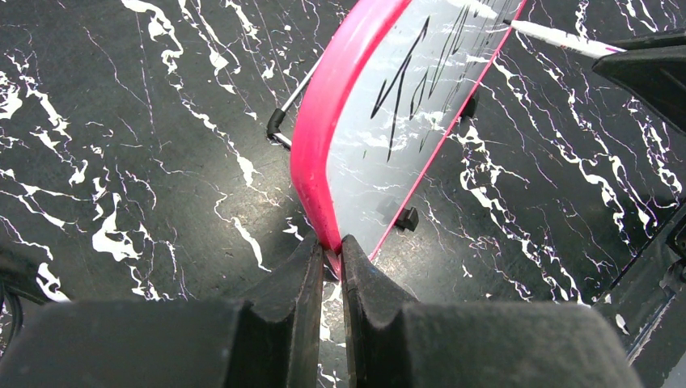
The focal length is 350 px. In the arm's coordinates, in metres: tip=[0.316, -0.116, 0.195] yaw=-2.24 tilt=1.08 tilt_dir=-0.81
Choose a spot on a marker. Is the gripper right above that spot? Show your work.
Marker: pixel (594, 48)
Spot straight below the gripper: (282, 251)
Error right in the image ~ 0.201 m
Error up in the image ~ 0.142 m
Image right, in the arm's axes = (cos(yaw), sin(yaw)) = (cos(-2.24), sin(-2.24)) = (-0.620, -0.784)
Image up, in the arm's axes = (-sin(yaw), cos(yaw)) = (0.784, -0.620)
Move = error right * image right + error up * image up = 0.201 * (-0.620, -0.784) + 0.142 * (0.784, -0.620) = (-0.013, -0.246) m
Target = tip + move = (0.316, -0.116) + (-0.013, -0.246) = (0.303, -0.362) m
Length of the move = sqrt((-0.013)**2 + (-0.246)**2) = 0.246 m
Lined up (within 0.02 m)? 0.246 >= 0.02, so no
